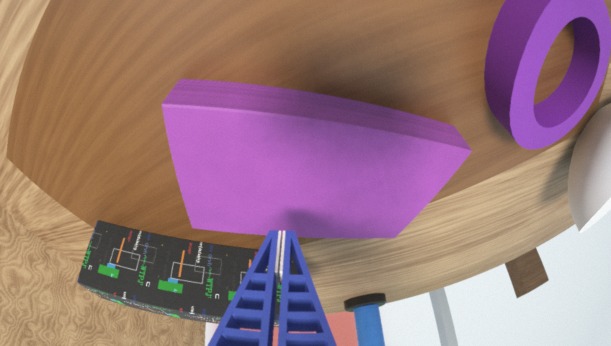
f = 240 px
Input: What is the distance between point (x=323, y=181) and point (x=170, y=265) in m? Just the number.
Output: 0.166
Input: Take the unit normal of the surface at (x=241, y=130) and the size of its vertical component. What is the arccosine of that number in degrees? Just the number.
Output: 0
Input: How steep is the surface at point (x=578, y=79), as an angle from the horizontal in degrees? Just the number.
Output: 90
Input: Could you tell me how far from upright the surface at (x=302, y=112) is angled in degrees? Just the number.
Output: 0
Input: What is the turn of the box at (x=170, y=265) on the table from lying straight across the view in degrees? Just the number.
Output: 17
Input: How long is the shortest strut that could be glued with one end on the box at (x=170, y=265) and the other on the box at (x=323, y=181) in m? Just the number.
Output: 0.070
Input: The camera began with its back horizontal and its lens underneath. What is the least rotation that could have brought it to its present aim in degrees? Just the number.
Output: 48
